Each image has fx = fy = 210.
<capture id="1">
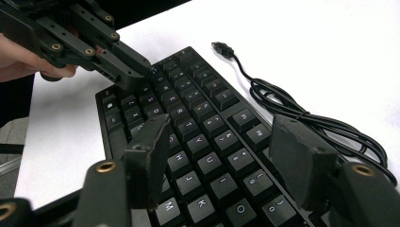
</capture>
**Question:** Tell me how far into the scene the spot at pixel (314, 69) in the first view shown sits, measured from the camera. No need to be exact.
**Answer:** Approximately 21 centimetres

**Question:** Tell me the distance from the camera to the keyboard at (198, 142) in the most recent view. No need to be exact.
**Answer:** Approximately 16 centimetres

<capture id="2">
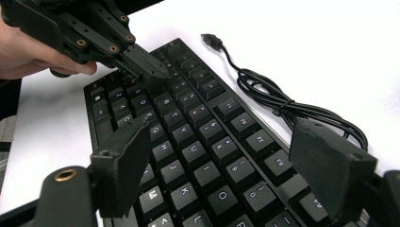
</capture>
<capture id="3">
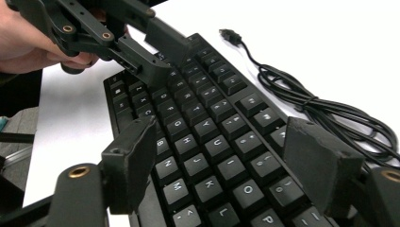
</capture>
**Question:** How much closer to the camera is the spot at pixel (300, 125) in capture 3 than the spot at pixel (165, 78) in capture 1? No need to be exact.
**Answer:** 13 centimetres

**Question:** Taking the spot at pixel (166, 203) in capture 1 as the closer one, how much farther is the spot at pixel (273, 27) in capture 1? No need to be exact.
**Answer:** Approximately 14 centimetres

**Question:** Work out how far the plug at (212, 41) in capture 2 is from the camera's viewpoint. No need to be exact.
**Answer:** Approximately 25 centimetres

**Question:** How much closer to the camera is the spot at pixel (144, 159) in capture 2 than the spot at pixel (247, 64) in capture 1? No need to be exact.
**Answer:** 15 centimetres

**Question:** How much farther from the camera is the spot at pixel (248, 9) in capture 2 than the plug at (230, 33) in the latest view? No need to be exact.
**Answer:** 5 centimetres

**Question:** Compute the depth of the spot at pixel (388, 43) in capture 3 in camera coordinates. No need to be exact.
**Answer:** Approximately 19 centimetres

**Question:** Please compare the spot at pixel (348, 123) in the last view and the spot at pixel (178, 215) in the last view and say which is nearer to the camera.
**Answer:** The spot at pixel (178, 215) in the last view

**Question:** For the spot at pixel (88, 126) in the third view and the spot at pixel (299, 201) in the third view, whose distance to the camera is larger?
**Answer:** The spot at pixel (88, 126) in the third view

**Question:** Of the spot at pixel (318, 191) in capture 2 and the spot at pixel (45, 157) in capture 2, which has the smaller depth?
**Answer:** The spot at pixel (318, 191) in capture 2

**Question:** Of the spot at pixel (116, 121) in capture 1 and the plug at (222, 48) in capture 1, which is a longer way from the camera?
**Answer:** The plug at (222, 48) in capture 1

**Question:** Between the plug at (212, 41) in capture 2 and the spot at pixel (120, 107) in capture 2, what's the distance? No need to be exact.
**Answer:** Approximately 13 centimetres

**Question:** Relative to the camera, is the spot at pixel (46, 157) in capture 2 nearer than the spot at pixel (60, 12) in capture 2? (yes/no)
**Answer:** No

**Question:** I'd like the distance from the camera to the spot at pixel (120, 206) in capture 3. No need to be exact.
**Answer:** Approximately 7 centimetres

